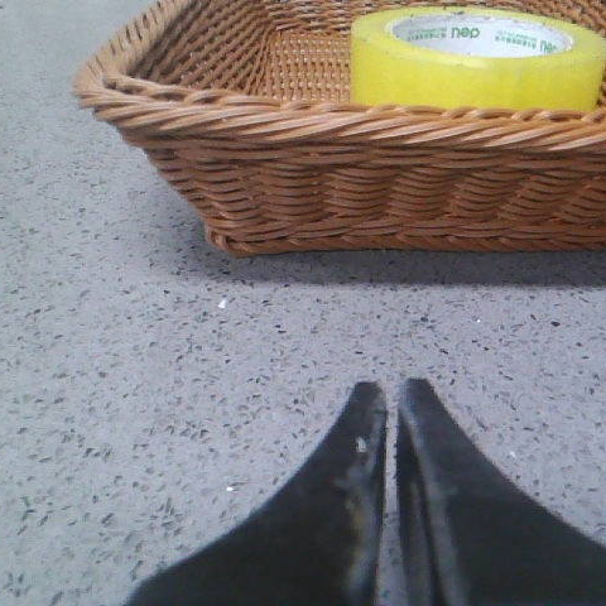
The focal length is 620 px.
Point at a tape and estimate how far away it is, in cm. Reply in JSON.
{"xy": [431, 56], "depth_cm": 23.7}
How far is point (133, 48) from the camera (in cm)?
22.1
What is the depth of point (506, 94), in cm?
23.4
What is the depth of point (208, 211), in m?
0.219
